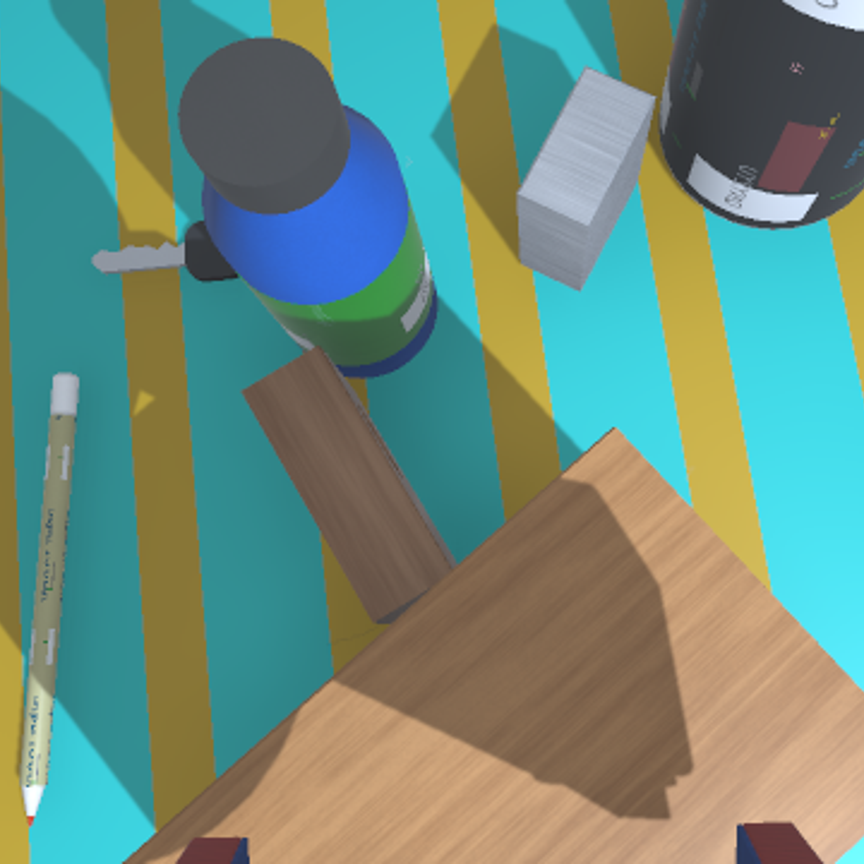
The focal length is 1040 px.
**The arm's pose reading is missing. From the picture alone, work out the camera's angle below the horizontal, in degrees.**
Around 78°.

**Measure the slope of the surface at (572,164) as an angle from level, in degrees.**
Around 0°.

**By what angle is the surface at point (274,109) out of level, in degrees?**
Around 0°.

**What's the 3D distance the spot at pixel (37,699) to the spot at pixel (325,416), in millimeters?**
Around 117 mm.

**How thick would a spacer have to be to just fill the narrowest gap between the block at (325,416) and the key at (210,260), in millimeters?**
Around 48 mm.

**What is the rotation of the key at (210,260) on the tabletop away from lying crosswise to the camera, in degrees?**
Around 4°.

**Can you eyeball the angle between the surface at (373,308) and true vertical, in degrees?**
Around 0°.

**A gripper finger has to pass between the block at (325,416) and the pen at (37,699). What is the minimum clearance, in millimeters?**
Around 61 mm.

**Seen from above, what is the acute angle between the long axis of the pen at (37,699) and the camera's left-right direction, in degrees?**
Around 89°.

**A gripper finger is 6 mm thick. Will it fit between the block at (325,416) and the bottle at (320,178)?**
No.

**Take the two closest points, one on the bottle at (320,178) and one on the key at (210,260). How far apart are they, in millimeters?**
Around 15 mm.

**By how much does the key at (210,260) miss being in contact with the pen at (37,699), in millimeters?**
Around 32 mm.

